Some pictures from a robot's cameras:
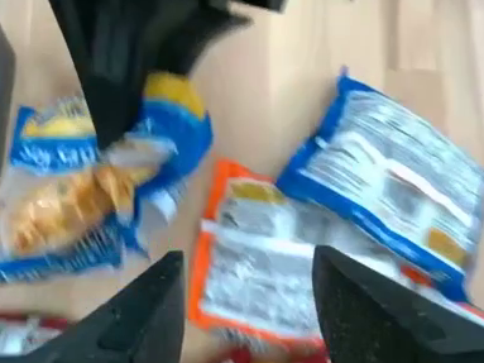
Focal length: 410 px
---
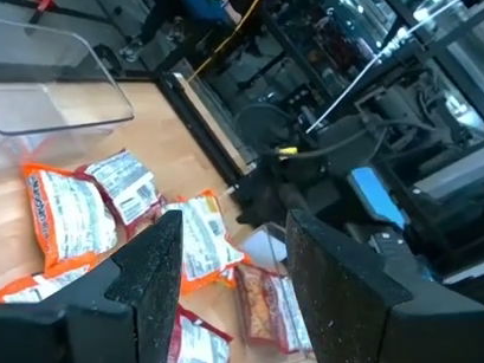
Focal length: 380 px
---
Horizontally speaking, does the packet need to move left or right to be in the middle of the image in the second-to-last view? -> left
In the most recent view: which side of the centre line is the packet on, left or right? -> left
